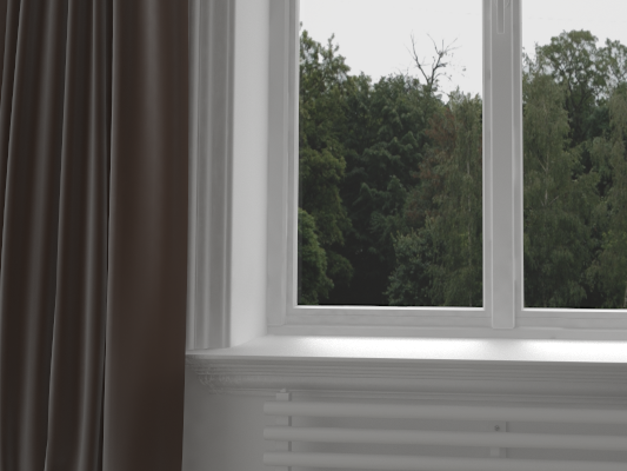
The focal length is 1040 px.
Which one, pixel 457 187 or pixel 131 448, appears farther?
pixel 457 187

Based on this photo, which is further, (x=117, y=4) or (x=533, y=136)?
(x=533, y=136)

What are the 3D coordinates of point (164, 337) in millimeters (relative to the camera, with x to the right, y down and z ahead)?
(-287, 195, 2075)

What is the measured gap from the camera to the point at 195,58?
7.20ft

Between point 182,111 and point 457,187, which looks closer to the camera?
point 182,111

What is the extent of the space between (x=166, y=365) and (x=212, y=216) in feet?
1.09

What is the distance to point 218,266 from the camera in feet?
7.28

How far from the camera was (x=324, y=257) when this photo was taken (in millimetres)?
2511

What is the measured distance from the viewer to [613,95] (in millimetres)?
2359

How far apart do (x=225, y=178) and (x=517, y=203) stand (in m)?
0.68

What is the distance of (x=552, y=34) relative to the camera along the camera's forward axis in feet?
7.84

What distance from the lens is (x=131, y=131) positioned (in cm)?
209

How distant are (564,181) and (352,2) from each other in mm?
666

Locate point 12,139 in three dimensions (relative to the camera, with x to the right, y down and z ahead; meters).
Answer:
(-0.60, -0.19, 2.13)

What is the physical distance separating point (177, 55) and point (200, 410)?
724mm

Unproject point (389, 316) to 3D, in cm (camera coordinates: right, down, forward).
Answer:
(18, 19, 246)

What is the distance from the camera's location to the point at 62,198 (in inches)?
83.1

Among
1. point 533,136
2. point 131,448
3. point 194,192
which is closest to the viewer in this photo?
point 131,448

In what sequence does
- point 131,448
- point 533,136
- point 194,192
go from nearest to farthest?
point 131,448 → point 194,192 → point 533,136

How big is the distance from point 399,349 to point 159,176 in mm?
602

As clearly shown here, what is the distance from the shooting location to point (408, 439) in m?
2.00

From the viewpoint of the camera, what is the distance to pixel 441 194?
245cm

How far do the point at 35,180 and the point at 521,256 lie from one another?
1076 mm
